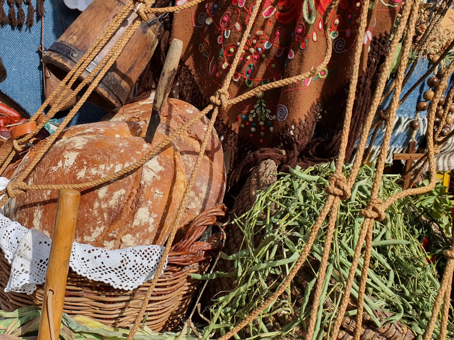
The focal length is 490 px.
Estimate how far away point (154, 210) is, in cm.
112.1
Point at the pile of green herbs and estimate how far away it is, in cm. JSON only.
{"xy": [289, 236], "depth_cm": 106.7}
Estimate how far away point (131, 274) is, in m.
1.01
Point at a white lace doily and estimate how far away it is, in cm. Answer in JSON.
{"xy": [40, 246], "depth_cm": 101.1}
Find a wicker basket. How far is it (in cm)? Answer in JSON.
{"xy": [126, 300], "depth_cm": 106.5}
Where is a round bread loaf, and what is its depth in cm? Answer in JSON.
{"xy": [111, 200], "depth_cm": 110.2}
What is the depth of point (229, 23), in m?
1.55
